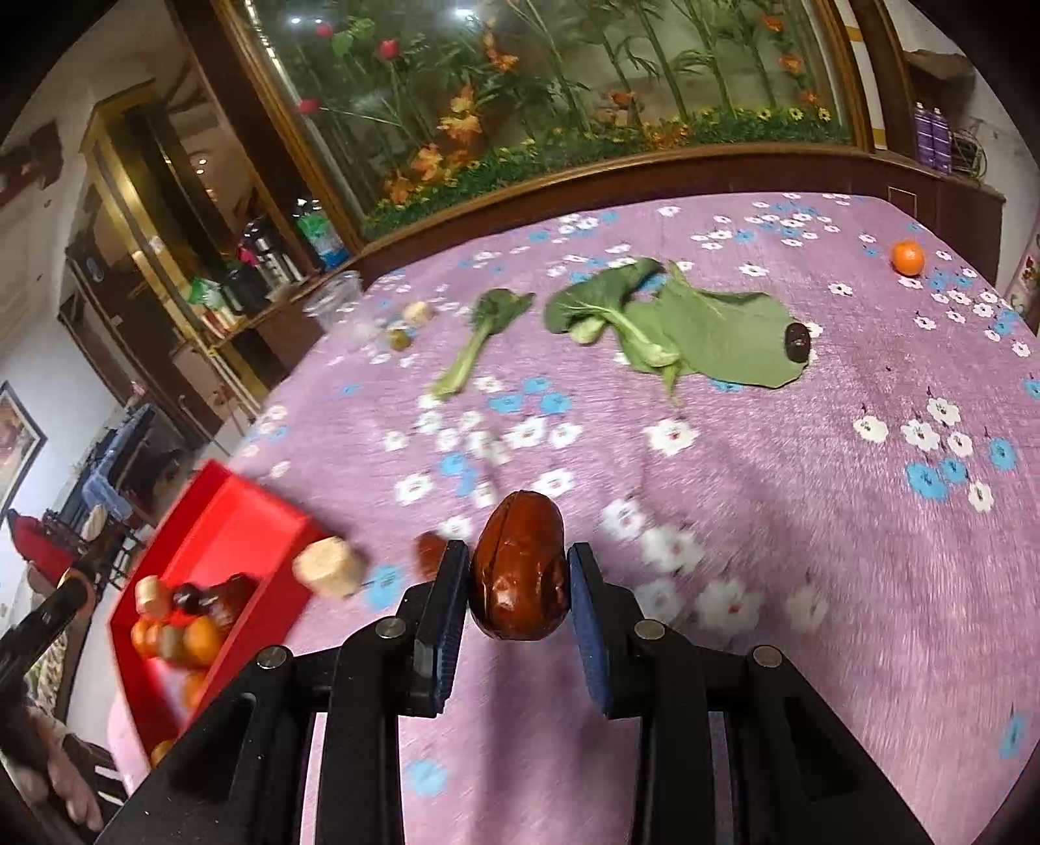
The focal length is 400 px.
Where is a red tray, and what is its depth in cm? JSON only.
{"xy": [225, 526], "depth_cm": 29.4}
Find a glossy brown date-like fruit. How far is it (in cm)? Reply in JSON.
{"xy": [521, 576], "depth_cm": 10.7}
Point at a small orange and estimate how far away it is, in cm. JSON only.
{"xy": [203, 641], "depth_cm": 17.8}
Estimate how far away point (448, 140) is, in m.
0.954
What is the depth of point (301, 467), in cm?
32.1
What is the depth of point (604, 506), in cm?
18.3
